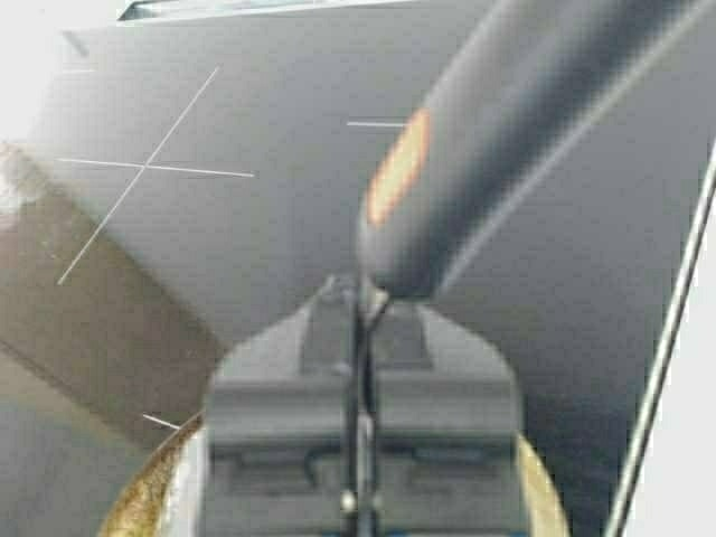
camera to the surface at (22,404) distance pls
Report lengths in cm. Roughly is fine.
48 cm.
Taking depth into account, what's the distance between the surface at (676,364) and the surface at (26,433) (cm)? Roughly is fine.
Approximately 40 cm.
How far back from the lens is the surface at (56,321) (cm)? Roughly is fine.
Estimated at 52 cm.
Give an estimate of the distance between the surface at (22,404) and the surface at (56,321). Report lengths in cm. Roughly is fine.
About 6 cm.
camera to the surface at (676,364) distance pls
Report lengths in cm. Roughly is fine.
The depth is 33 cm.
